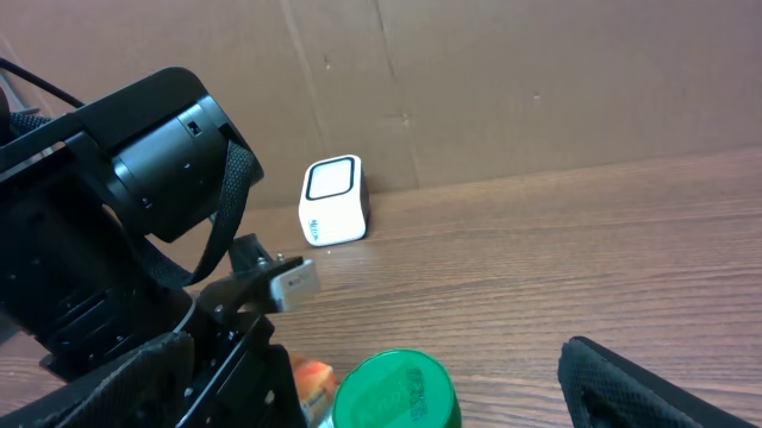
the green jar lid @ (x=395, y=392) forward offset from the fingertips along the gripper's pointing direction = 7.4 centimeters
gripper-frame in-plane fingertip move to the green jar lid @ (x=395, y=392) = right 0.9 centimeters and down 10.0 centimeters
